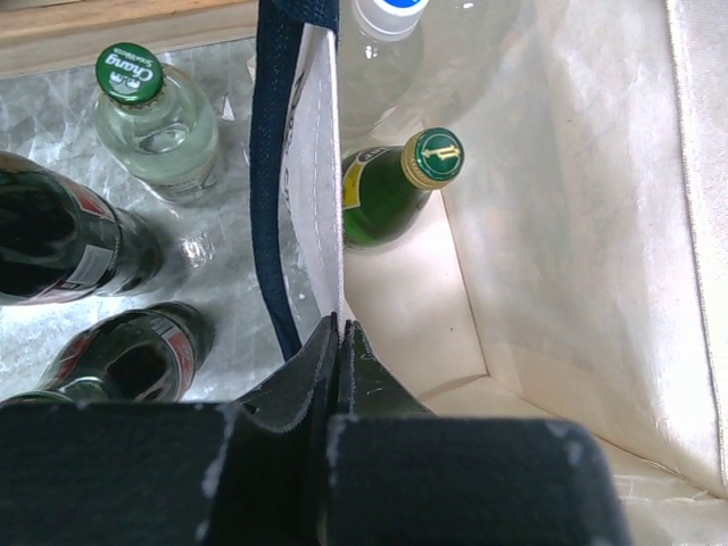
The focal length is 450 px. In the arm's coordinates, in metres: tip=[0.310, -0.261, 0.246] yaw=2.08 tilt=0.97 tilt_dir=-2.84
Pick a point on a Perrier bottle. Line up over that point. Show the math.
Perrier bottle: pixel (390, 182)
Going straight down, the gripper lands at: (278, 312)
Error right in the picture ≈ 0.042 m
Error up in the picture ≈ 0.071 m
Picture right, in the arm's axes = (cos(yaw), sin(yaw)) = (cos(2.08), sin(2.08)) = (-0.487, 0.873)
Picture up, in the arm's axes = (-sin(yaw), cos(yaw)) = (-0.873, -0.487)
Move = error right × picture right + error up × picture up = 0.042 × (-0.487, 0.873) + 0.071 × (-0.873, -0.487) = (-0.082, 0.002) m
Target = tip + move = (0.310, -0.261) + (-0.082, 0.002) = (0.228, -0.259) m
Distance to move = √((-0.082)² + 0.002²) = 0.082 m
Lined up already (within 0.02 m)? 0.082 ≥ 0.02, so no
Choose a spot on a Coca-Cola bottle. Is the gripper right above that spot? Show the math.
Coca-Cola bottle: pixel (72, 247)
Going straight down, the gripper lands at: (278, 312)
Error right in the picture ≈ -0.100 m
Error up in the picture ≈ 0.031 m
Picture right, in the arm's axes = (cos(yaw), sin(yaw)) = (cos(2.08), sin(2.08)) = (-0.487, 0.873)
Picture up, in the arm's axes = (-sin(yaw), cos(yaw)) = (-0.873, -0.487)
Move = error right × picture right + error up × picture up = -0.100 × (-0.487, 0.873) + 0.031 × (-0.873, -0.487) = (0.022, -0.102) m
Target = tip + move = (0.310, -0.261) + (0.022, -0.102) = (0.332, -0.363) m
Distance to move = √(0.022² + (-0.102)²) = 0.104 m
Lined up (within 0.02 m)? 0.104 ≥ 0.02, so no
